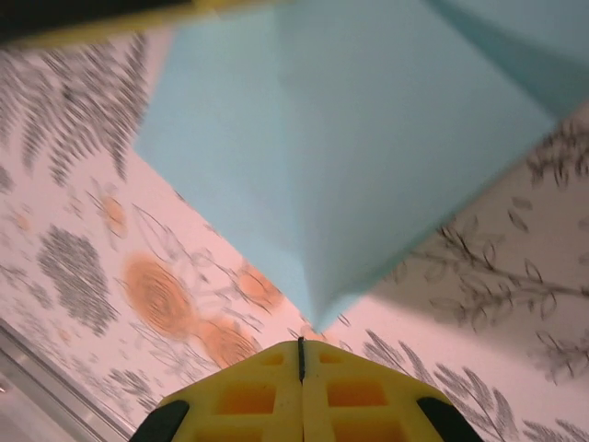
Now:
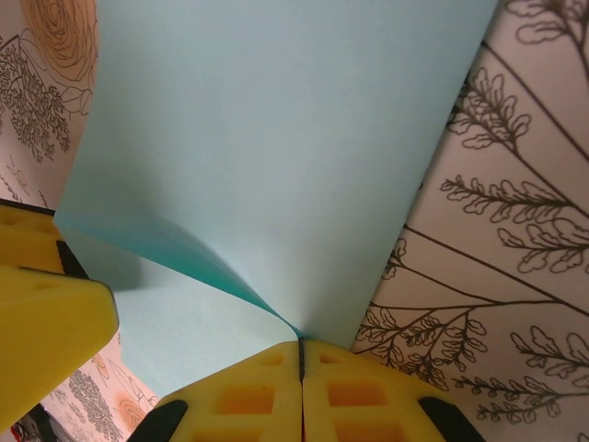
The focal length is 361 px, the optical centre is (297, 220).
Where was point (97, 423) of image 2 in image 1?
[73, 305]
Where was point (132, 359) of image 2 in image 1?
[193, 195]
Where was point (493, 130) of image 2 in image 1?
out of view
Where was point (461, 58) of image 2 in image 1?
out of view
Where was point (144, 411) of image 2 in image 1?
[174, 275]
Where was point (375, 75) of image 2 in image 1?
out of view
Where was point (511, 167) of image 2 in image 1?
out of view
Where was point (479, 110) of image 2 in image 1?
out of view
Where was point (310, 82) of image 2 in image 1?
out of view
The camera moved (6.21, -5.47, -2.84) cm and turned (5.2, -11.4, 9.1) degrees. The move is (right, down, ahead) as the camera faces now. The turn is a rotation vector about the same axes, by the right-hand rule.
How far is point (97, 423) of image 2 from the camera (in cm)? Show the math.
In image 1: (73, 305)
Lens distortion: small
Without the rotation = (73, 305) rotated by (-5.2, 11.4, -9.1) degrees = (175, 358)
Disparity in x = 175 - 97 = 78 px
Pixels from centre = 175 - 297 = -122 px
Depth = (focal length * move right - pixels from centre * move ahead) / disparity = (361 * 6.21 - (-122) * (-2.84)) / 78 = (2241.81 - 346.48) / 78 = 1895.33 / 78 = 24.3 cm
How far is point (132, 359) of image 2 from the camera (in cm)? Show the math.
In image 1: (193, 195)
Lens distortion: small
Without the rotation = (193, 195) rotated by (-5.2, 11.4, -9.1) degrees = (267, 239)
Disparity in x = 267 - 132 = 135 px
Pixels from centre = 267 - 297 = -30 px
Depth = (focal length * move right - pixels from centre * move ahead) / disparity = (361 * 6.21 - (-30) * (-2.84)) / 135 = (2241.81 - 85.2) / 135 = 2156.61 / 135 = 16.0 cm
